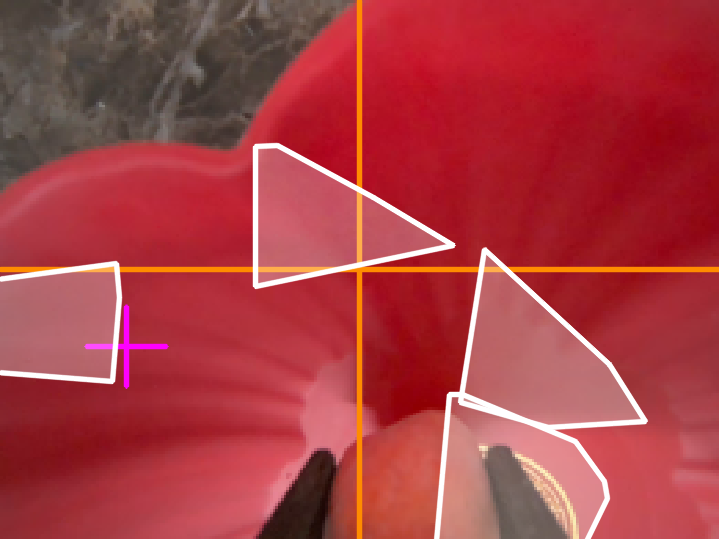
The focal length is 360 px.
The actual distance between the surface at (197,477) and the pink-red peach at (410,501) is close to 3 in.
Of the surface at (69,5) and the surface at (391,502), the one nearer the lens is the surface at (391,502).
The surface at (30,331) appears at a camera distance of 3 in.
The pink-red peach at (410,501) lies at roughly 3 in from the camera.
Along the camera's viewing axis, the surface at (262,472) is 5 in out.
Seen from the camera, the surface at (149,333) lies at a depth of 3 in.
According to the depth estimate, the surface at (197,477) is 4 in from the camera.
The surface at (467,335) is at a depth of 4 in.
